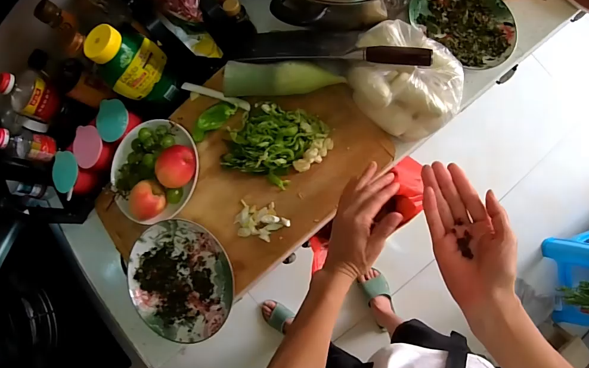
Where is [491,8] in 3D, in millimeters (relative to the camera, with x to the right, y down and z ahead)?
(359, -350, 571)

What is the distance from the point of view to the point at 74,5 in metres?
0.490

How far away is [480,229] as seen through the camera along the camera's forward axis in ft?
1.130

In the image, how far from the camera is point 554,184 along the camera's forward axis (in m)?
1.308

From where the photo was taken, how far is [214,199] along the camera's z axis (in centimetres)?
59.8

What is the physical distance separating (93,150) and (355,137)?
47.4 centimetres

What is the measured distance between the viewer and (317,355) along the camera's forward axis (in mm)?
400

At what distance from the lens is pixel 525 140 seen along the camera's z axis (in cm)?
138.1

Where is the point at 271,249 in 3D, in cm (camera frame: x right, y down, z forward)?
(-3.8, 10.4, 58.2)

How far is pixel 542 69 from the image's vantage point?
1423 mm

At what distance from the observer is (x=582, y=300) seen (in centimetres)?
85.9

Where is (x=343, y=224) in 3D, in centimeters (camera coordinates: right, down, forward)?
(6.4, 5.4, 48.0)

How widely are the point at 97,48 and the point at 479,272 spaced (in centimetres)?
54.9

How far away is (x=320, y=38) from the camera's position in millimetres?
606
